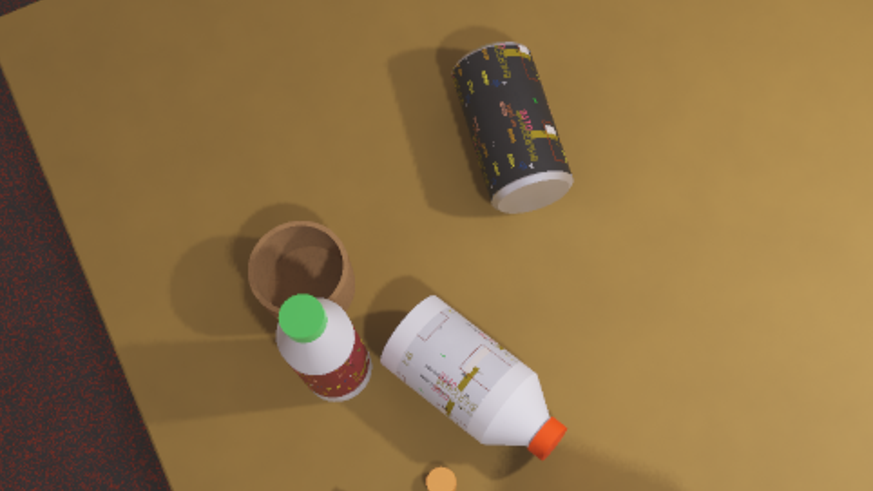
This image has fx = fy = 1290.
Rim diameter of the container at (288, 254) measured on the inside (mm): 67 mm
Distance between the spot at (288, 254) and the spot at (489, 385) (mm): 209 mm
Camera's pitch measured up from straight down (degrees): 20°
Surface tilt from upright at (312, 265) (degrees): 90°
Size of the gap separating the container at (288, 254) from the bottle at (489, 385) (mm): 55 mm
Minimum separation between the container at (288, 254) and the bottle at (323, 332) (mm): 6 mm
